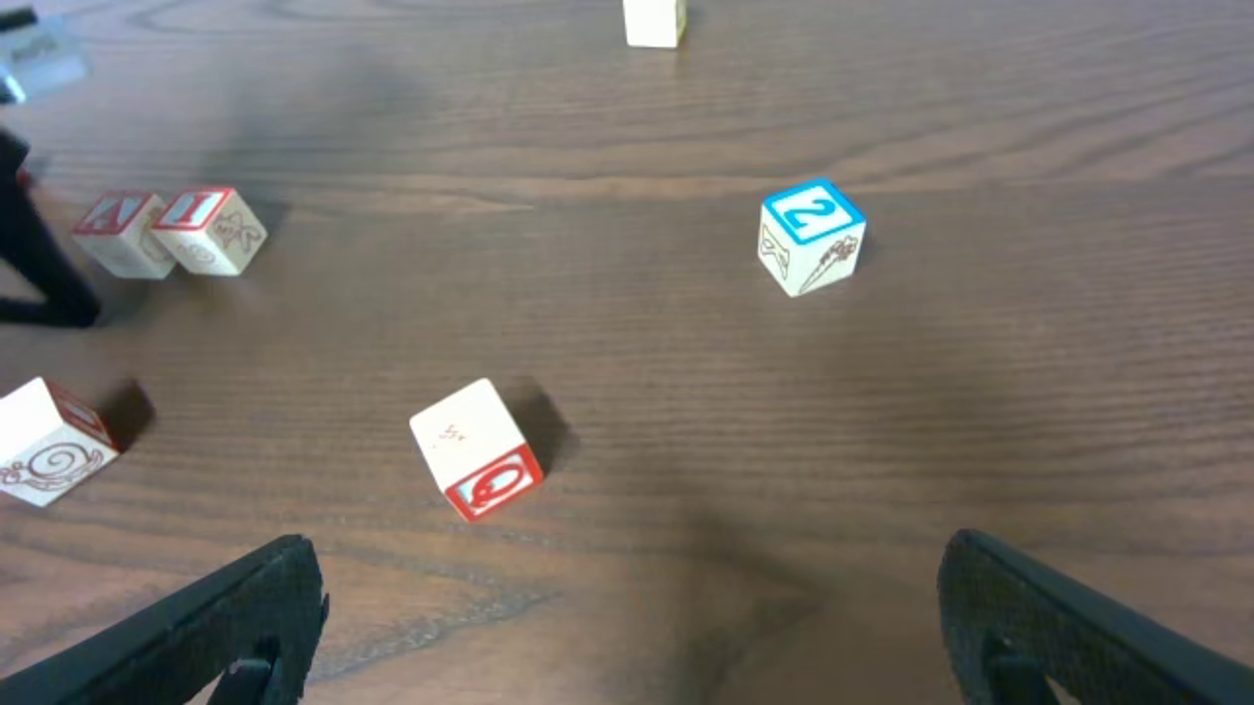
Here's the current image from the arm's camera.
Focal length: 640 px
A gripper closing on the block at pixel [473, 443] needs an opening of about 3.0 cm.
